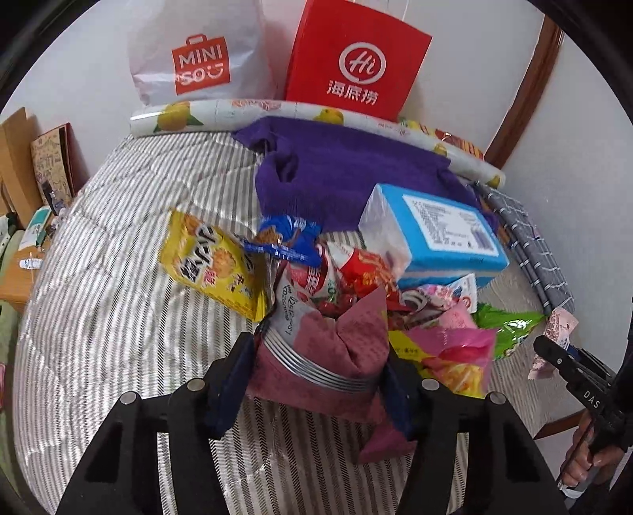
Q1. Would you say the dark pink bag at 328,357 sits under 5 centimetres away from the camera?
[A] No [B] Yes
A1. A

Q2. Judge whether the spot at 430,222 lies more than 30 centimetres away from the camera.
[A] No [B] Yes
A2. A

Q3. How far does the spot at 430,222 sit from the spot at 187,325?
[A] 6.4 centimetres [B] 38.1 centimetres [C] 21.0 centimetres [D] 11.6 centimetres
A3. C

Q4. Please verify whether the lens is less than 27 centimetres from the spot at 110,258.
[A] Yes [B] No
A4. A

